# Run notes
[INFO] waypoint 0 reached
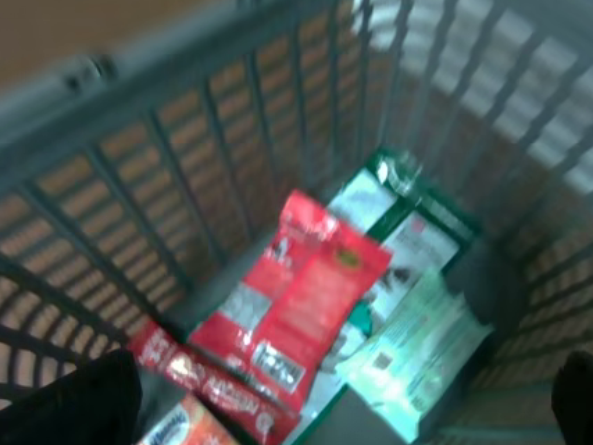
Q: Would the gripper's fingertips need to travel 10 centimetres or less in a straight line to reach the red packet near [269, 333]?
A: No.
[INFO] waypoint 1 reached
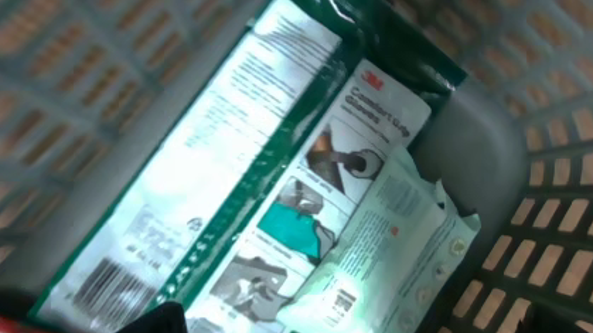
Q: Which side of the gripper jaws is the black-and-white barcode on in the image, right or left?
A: left
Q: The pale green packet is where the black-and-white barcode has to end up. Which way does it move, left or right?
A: right
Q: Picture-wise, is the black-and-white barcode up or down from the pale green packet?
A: down
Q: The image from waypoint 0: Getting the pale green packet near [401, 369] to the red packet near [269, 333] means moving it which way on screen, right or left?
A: left
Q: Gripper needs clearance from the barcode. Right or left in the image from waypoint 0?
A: right
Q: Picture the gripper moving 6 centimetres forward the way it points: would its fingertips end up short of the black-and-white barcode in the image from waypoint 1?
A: Yes.
